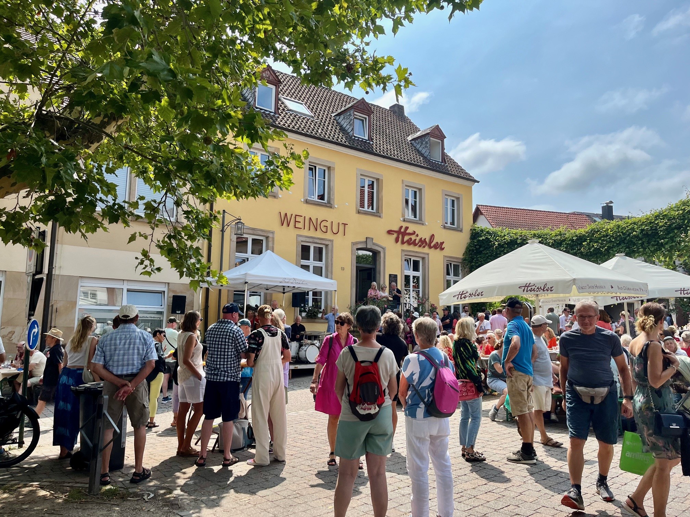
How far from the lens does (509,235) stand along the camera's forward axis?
23.0 metres

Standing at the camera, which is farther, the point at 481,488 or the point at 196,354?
the point at 196,354

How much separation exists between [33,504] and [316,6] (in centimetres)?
550

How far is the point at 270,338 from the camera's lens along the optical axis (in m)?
6.00

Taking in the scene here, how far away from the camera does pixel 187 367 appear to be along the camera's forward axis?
242 inches

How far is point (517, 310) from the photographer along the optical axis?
596cm

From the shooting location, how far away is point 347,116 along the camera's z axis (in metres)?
21.1

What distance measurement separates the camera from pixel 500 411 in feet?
29.0

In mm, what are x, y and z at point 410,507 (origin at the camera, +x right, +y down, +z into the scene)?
(571, 2173, 4480)

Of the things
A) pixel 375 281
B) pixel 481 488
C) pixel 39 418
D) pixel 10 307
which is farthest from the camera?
pixel 375 281

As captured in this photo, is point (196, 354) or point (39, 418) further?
point (39, 418)

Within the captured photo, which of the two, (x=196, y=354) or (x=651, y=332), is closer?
(x=651, y=332)

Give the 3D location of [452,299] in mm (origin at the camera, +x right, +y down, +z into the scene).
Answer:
(1876, 705, 8930)

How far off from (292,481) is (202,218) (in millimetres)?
3712

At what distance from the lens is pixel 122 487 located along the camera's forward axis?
16.4 feet

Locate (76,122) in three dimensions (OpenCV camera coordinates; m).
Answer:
(-2.95, -1.50, 5.65)

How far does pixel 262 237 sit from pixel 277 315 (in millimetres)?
11006

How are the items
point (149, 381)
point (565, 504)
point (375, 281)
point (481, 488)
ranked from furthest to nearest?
1. point (375, 281)
2. point (149, 381)
3. point (481, 488)
4. point (565, 504)

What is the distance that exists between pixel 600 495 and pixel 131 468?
4.77 m

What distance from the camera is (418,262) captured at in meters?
22.0

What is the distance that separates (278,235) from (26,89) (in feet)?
40.8

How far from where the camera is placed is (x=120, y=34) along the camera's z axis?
317 centimetres

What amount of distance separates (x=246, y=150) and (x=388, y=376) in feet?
15.0
